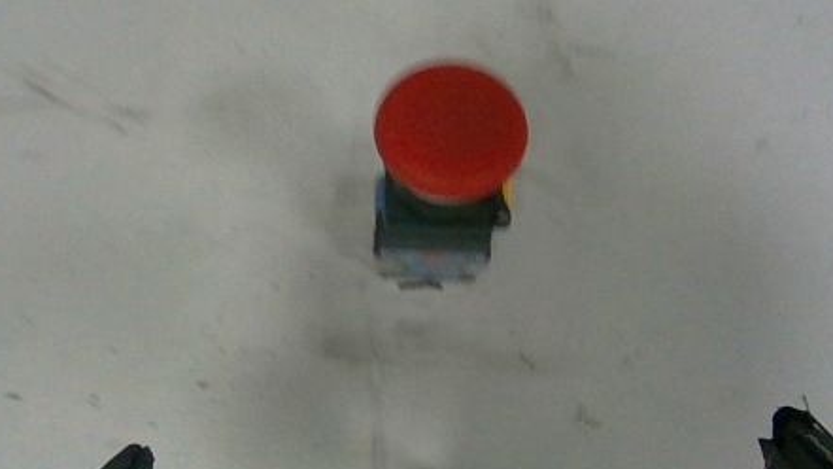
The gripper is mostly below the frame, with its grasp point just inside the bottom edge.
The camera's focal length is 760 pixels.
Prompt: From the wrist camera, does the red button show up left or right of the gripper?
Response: right

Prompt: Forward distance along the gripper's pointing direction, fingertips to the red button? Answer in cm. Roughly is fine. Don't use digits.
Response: ten centimetres

